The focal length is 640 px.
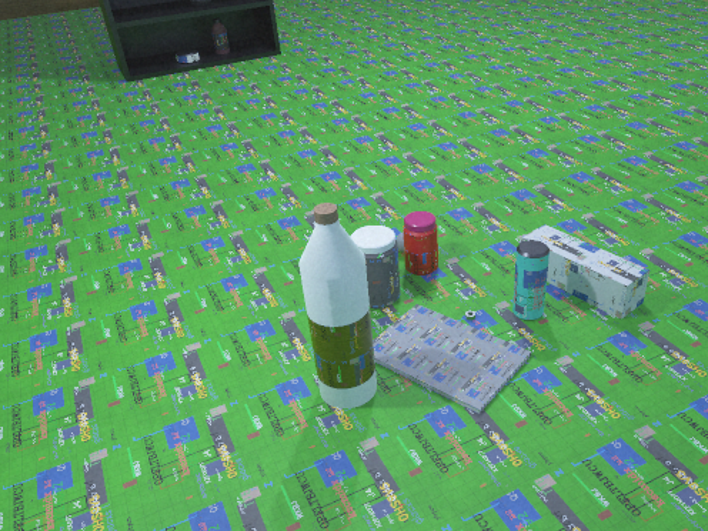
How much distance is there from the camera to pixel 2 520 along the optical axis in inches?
33.37

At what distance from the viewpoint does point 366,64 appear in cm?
242.9

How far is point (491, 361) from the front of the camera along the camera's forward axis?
0.990m

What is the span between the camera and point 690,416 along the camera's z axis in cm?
87.1

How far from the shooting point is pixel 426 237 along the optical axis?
1.173 meters

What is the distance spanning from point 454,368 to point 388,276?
214 millimetres

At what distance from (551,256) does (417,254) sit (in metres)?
0.244

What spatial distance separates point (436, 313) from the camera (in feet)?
3.633

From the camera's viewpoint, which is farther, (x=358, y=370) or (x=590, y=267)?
(x=590, y=267)

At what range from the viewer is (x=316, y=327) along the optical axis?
0.883 m

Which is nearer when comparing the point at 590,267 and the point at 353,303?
the point at 353,303

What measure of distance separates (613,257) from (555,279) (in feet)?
0.351

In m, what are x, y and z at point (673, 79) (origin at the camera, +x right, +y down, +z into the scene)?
(1.044, -0.607, 2.044)

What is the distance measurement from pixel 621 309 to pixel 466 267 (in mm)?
304

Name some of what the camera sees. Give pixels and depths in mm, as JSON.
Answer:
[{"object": "box", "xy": [593, 273], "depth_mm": 1070}, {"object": "book", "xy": [448, 357], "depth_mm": 1009}, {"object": "jar", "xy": [420, 243], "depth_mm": 1179}, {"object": "bottle", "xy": [339, 311], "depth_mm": 854}]

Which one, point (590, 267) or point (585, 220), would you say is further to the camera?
point (585, 220)

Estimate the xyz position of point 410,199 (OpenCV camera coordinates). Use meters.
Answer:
(0.135, -0.154, 1.494)

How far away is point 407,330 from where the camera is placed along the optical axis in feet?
3.528
